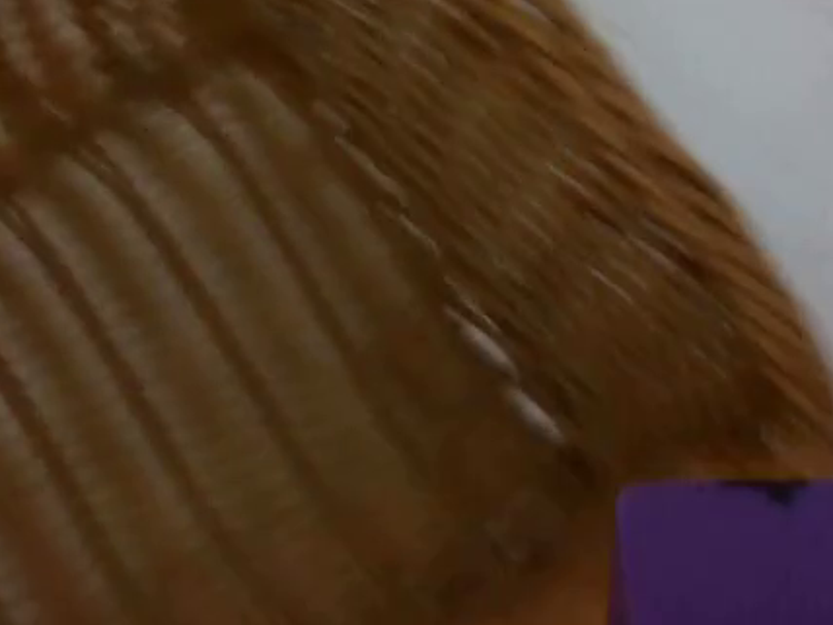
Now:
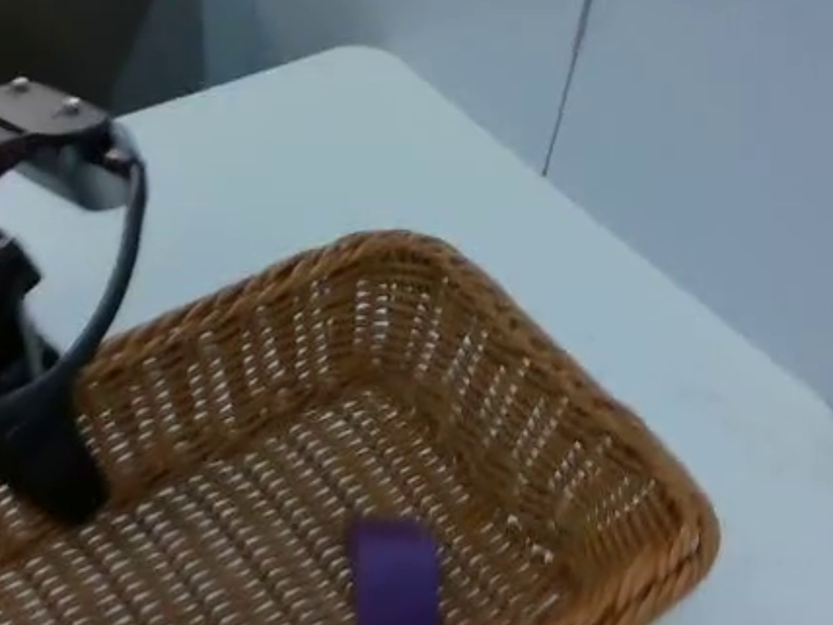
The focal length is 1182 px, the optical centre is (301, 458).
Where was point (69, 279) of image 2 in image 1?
out of view
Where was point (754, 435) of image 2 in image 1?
out of view
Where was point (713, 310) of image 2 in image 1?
out of view
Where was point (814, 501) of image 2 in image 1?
out of view
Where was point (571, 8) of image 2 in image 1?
out of view
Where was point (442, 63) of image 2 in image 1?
out of view
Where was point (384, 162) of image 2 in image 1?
out of view
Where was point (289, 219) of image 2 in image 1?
out of view
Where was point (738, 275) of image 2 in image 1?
out of view
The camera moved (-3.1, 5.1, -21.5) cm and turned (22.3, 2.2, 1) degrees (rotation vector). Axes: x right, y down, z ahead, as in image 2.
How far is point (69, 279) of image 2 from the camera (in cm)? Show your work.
Match in image 1: out of view, so can't triangulate
Depth by eye ≈ 78.1 cm
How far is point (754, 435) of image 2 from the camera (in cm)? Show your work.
Match in image 1: out of view, so can't triangulate
Depth by eye ≈ 73.1 cm
